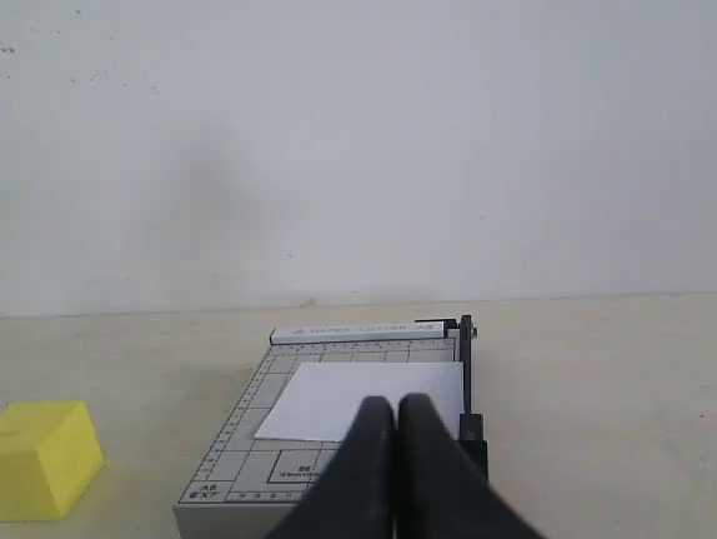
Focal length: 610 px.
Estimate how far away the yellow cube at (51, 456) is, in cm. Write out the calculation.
Actual size ≈ 8.2 cm
Endpoints: (51, 403), (51, 519)
Size in the image = 519 - 403 = 116 px
Depth = focal length * actual size / size in the image = 610 * 8.2 / 116 = 43.1 cm
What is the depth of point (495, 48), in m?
0.594
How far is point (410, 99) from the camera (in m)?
0.623
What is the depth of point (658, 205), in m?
0.636
